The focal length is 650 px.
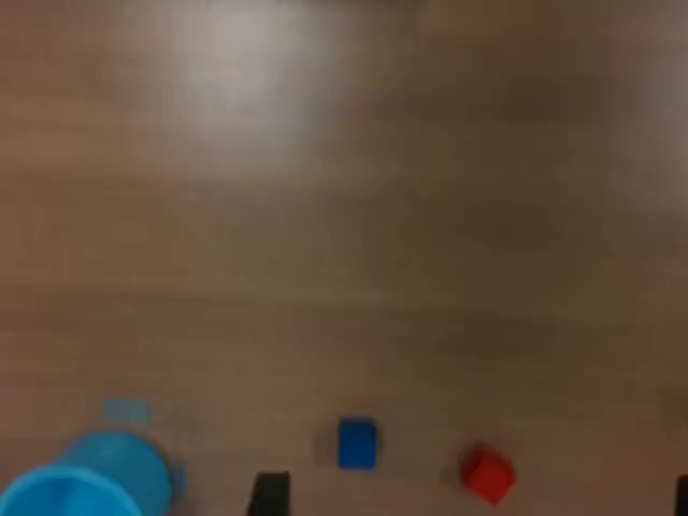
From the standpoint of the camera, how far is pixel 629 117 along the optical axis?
0.412 m

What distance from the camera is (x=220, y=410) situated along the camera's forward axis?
459 mm

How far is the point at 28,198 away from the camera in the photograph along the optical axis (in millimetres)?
437

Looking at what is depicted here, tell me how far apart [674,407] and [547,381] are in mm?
86

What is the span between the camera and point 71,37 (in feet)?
1.367

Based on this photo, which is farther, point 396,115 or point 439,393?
point 439,393

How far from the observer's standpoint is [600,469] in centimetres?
45.7

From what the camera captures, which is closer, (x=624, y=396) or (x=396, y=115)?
(x=396, y=115)

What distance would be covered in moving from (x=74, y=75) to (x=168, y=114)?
63mm

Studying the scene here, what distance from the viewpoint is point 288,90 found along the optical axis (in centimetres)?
41.7

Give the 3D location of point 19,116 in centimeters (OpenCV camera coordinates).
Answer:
(-20.8, -9.2, 42.7)

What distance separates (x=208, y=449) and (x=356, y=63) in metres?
0.282

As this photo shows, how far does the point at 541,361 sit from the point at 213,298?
225mm

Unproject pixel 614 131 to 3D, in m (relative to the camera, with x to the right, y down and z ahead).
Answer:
(0.169, -0.080, 0.413)

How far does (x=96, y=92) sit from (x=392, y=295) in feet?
0.758

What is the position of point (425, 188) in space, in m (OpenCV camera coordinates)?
(0.053, -0.046, 0.425)

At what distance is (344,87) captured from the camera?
1.363 ft

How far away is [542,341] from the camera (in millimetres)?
441

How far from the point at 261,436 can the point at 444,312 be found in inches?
6.11

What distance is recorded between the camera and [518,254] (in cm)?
43.0
